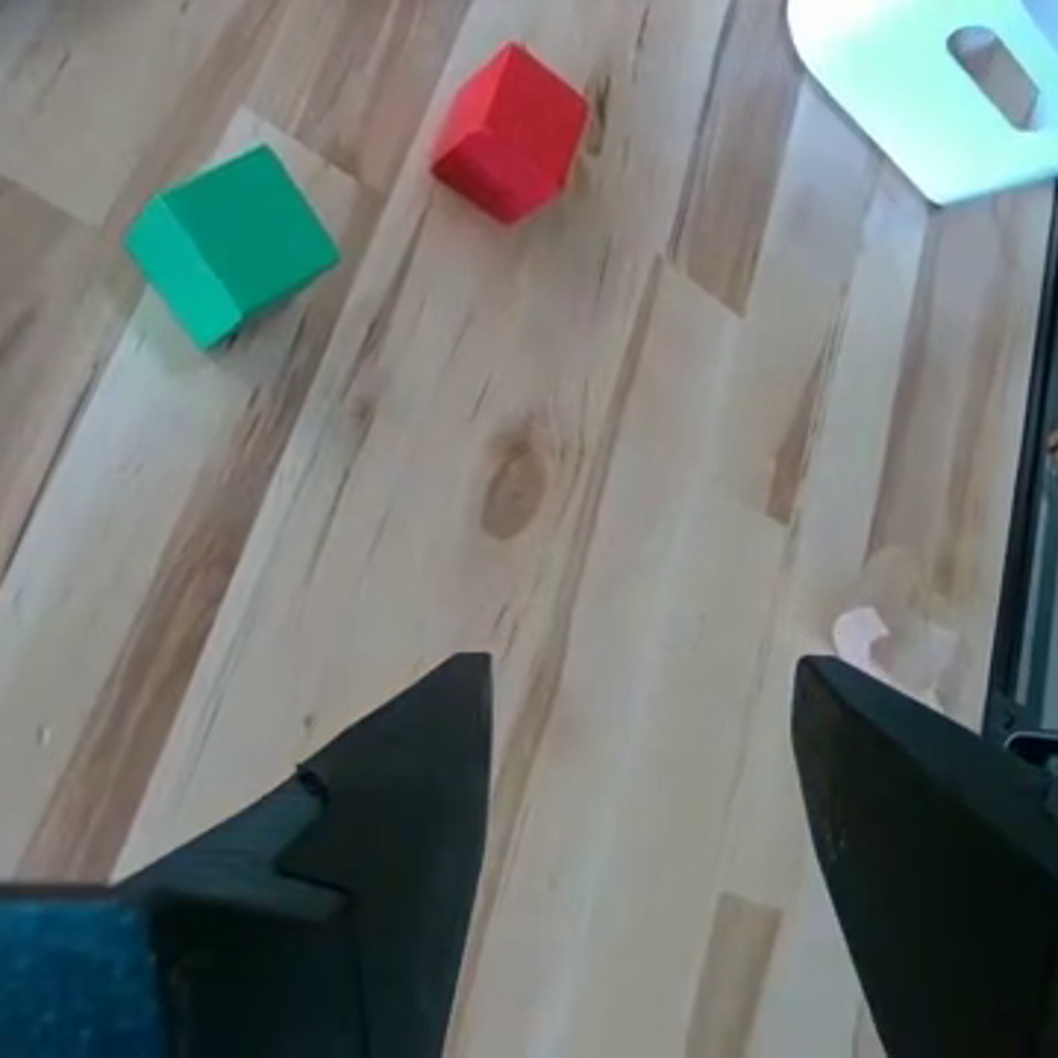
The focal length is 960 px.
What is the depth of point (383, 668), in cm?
25.2
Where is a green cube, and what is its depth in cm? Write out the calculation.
Position in the image: (230, 242)
Edge pixels: (156, 291), (305, 192)
Apparent size = √((305 - 156)² + (291 - 192)²) = 179 px
True size ≈ 4.2 cm
Depth = focal length · true size / apparent size = 960 · 4.2 / 179 = 22.5 cm
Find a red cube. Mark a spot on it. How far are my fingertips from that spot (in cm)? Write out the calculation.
Where the fingertips would meet: at (661, 705), depth ≈ 11.0 cm
Red cube: at (512, 130), depth ≈ 25.6 cm
Ahead = object depth - fingertip depth = 25.6 - 11.0 = 14.6 cm
Right of the fingertips ≈ -2.6 cm
Down from the fingertips ≈ -12.9 cm
Total distance = √(ahead² + right² + down²) = √(14.6² + (-2.6)² + (-12.9)²) = 19.7 cm
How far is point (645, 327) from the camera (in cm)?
31.7
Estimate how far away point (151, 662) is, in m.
0.219
